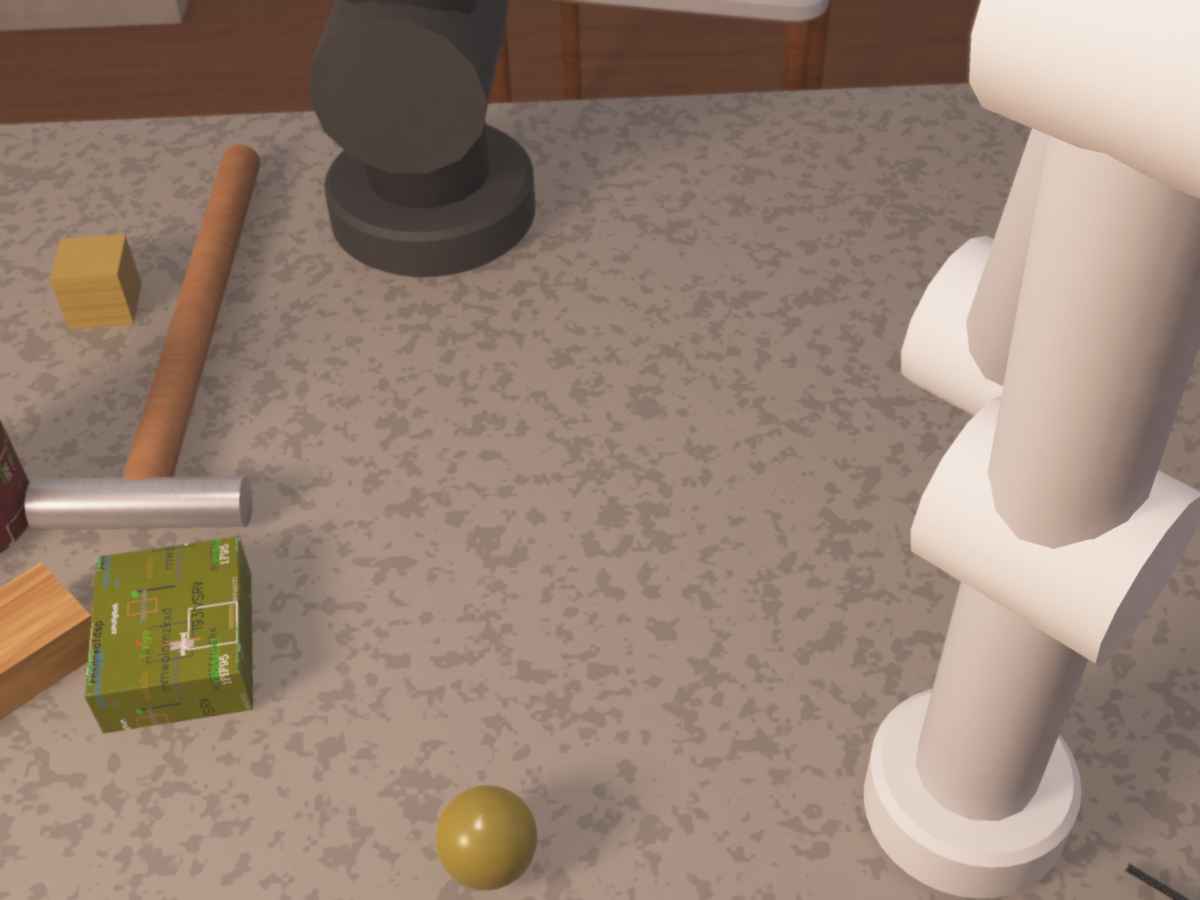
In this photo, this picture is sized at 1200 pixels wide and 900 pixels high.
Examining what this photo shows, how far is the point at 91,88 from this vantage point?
7.919ft

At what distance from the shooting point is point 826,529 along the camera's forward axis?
73.9 centimetres

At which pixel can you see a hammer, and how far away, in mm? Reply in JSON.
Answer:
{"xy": [170, 398], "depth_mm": 781}

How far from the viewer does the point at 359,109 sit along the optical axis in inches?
31.93

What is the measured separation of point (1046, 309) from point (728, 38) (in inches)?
86.91

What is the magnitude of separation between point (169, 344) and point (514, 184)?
234 mm

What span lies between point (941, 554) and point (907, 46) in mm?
2142

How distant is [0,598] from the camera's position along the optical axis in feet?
2.24

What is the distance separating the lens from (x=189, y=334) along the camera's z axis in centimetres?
81.7

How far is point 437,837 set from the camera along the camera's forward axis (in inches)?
23.20

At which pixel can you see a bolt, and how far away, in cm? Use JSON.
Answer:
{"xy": [1155, 883], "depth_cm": 59.4}

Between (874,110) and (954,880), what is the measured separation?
59.3 centimetres

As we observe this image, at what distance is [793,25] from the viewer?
1692mm

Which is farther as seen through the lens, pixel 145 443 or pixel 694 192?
pixel 694 192

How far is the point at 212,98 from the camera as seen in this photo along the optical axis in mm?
2385

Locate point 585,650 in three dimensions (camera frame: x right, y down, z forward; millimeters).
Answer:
(-7, 97, 689)

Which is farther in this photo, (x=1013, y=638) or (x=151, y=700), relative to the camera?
(x=151, y=700)

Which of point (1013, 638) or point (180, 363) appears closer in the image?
point (1013, 638)

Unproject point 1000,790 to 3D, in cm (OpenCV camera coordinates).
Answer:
(15.9, 13.5, 56.6)
